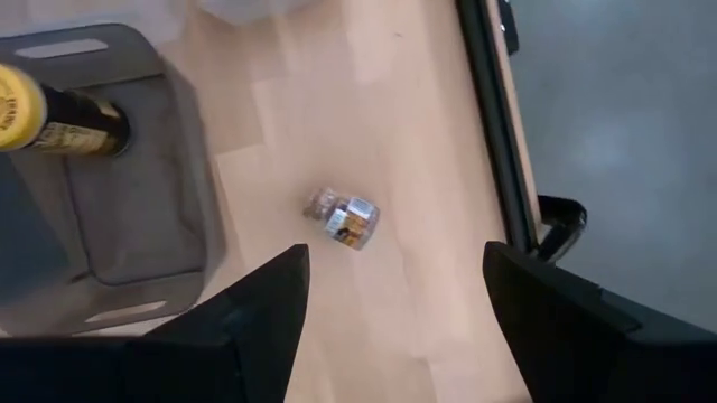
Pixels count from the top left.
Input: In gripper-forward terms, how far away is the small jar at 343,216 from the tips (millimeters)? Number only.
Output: 176
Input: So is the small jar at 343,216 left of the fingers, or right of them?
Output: left
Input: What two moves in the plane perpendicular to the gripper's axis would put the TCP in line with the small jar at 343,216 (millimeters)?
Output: 21 to the left, then 59 down
